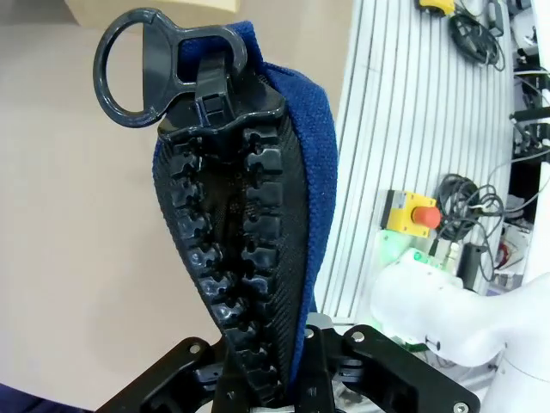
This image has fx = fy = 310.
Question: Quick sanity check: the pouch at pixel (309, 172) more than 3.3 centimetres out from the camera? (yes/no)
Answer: Yes

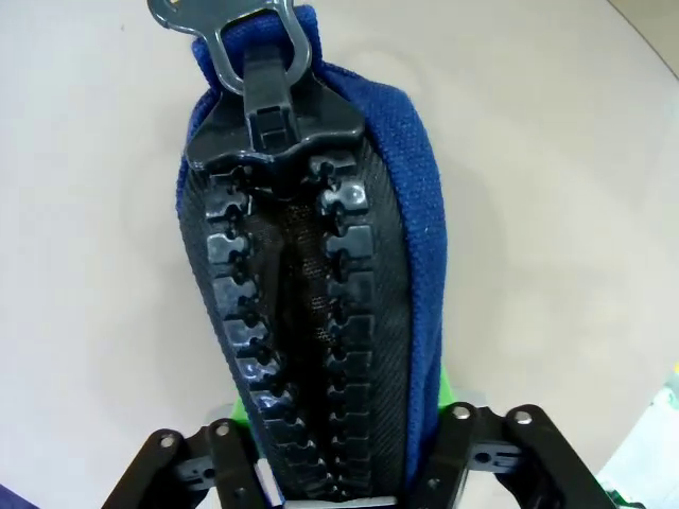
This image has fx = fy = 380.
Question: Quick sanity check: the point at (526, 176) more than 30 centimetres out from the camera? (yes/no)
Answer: No

